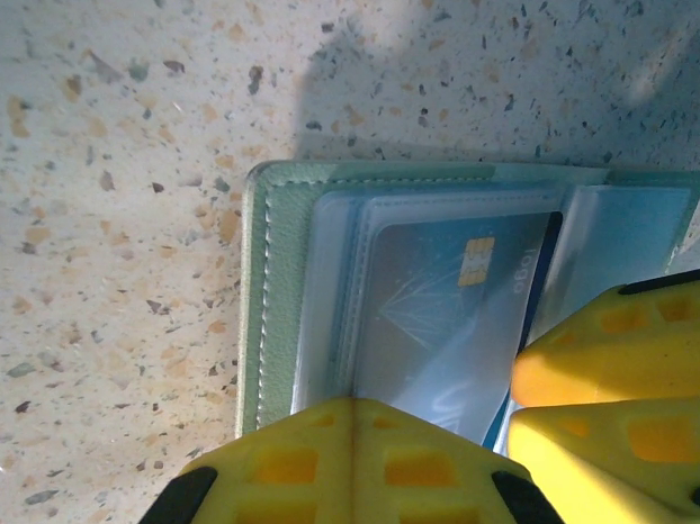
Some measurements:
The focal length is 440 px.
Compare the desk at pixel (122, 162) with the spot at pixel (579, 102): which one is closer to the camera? Going with the desk at pixel (122, 162).
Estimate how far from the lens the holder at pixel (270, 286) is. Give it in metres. The holder at pixel (270, 286) sits about 0.075 metres away.
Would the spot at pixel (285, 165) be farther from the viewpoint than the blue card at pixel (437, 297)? no
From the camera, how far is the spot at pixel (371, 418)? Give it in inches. Around 3.1 inches.
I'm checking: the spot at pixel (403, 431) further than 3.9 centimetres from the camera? yes
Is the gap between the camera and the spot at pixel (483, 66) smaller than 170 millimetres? yes
